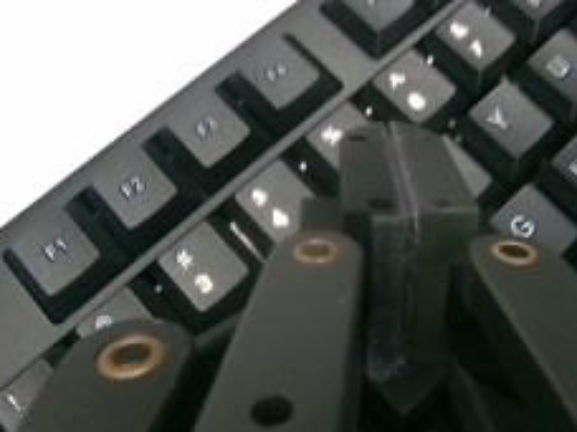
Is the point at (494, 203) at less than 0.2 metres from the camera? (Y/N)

Y

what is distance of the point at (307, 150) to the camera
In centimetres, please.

11.3 centimetres, roughly.

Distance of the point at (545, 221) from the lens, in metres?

The camera is 0.103 metres from the point at (545, 221).

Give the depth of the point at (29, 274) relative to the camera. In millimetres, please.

Somewhere near 110 millimetres.

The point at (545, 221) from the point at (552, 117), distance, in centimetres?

Around 2.5 centimetres, point to point.

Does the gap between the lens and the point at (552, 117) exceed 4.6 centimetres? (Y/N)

Y

